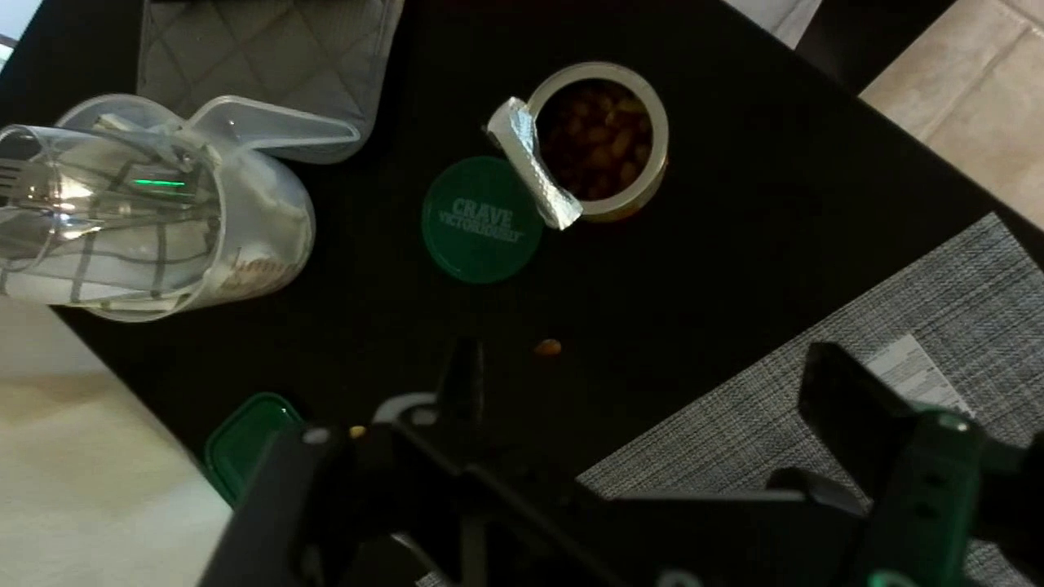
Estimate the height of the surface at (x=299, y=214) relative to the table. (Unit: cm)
3 centimetres
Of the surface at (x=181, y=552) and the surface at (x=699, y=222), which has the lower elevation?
The surface at (x=699, y=222)
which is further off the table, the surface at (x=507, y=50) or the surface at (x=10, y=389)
The surface at (x=10, y=389)
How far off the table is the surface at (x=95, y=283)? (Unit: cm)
12 centimetres
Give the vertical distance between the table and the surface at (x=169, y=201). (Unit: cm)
7 centimetres
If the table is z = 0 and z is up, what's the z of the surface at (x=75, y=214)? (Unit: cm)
11 centimetres
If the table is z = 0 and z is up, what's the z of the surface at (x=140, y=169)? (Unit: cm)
9 centimetres
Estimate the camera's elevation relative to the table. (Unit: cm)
40 centimetres
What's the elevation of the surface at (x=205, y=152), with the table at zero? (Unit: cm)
11 centimetres
